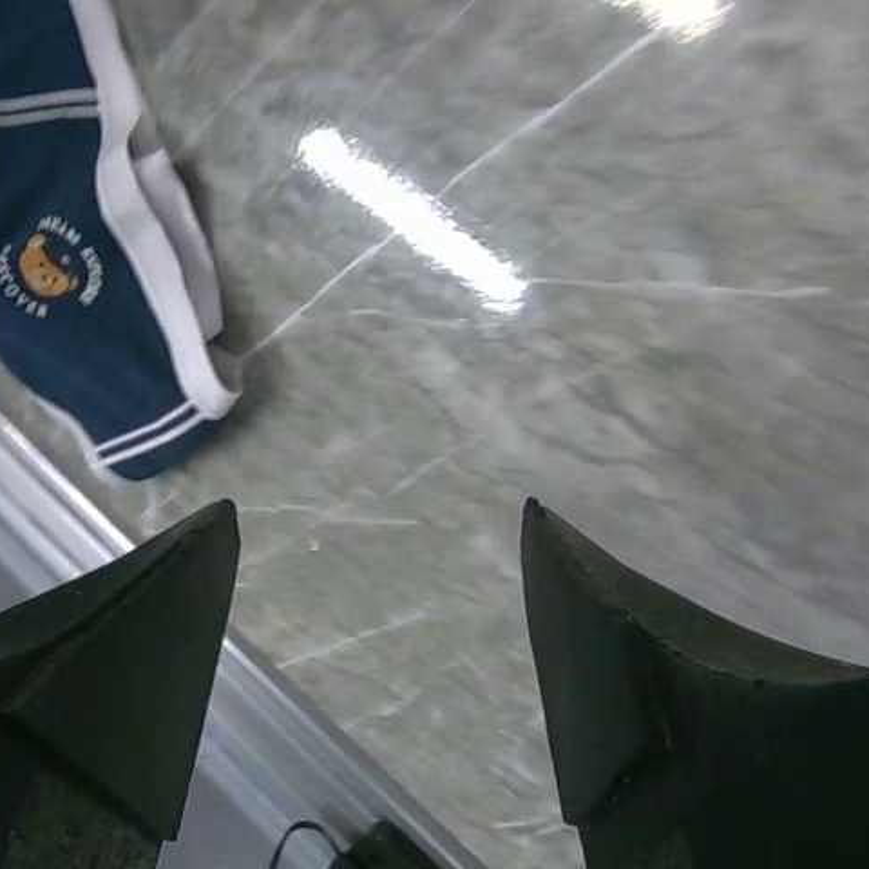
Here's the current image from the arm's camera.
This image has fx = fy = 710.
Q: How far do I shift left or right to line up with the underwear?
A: It's 140 mm left.
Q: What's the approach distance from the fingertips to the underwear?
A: Around 166 mm forward.
